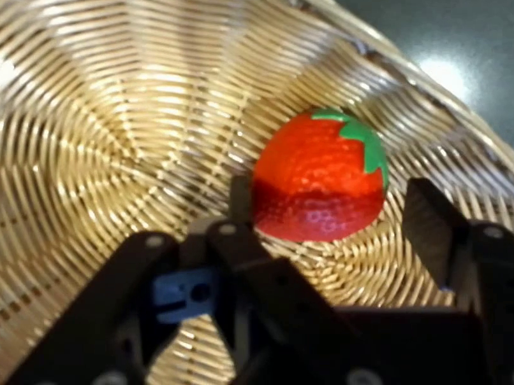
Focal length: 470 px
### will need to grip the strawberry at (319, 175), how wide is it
around 4.6 cm

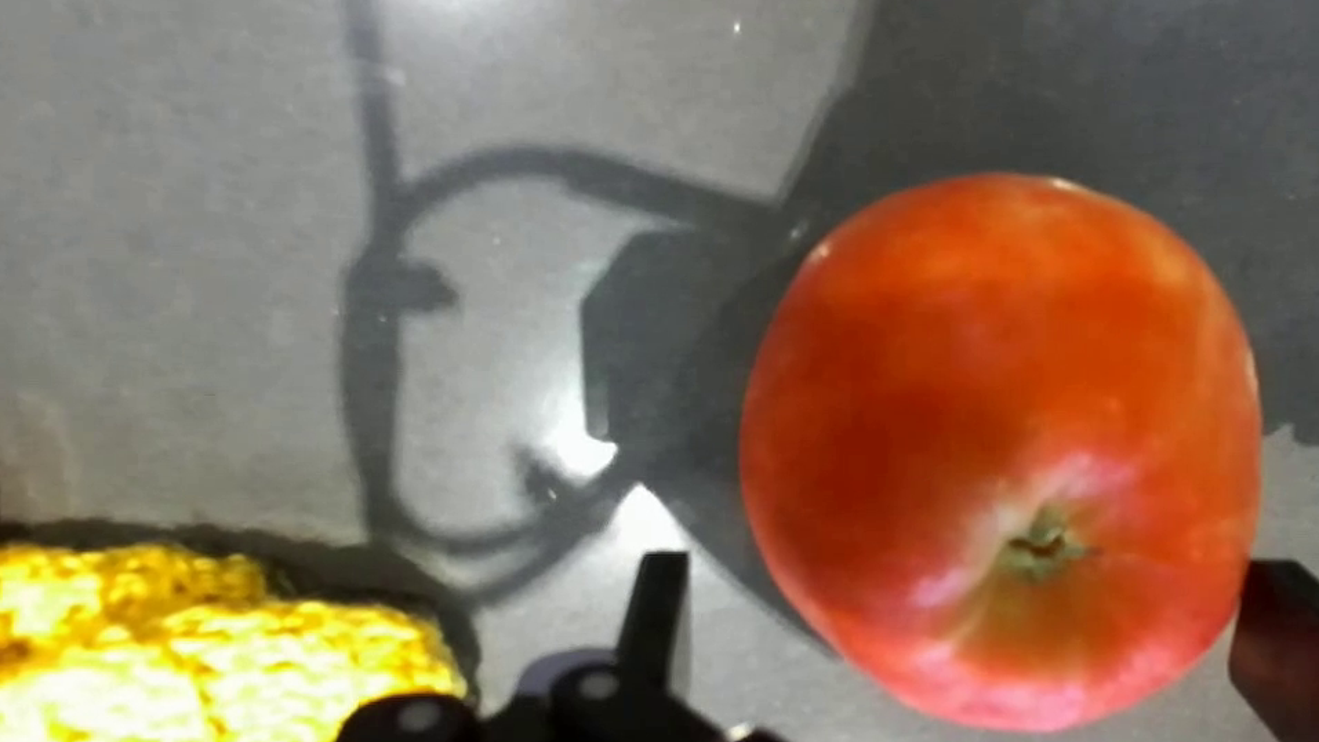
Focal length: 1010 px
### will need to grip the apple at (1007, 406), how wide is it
around 7.3 cm

